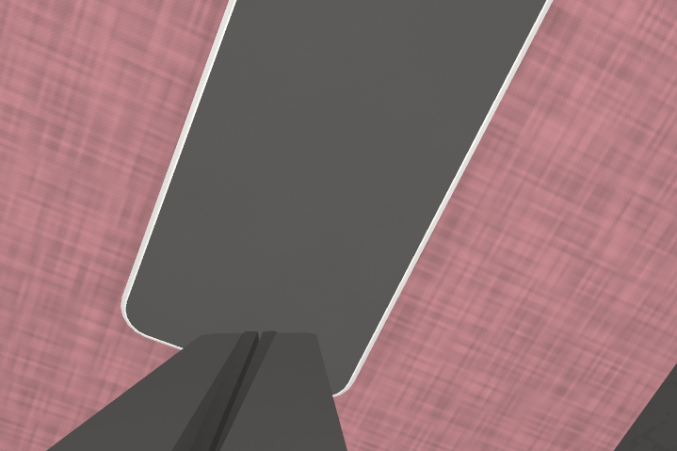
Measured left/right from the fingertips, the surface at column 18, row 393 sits 100 mm to the left.
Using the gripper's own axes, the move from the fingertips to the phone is 1 mm to the right, 10 mm up and 76 mm forward.
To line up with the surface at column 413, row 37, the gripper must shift right.
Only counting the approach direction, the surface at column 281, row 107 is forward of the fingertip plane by 75 mm.
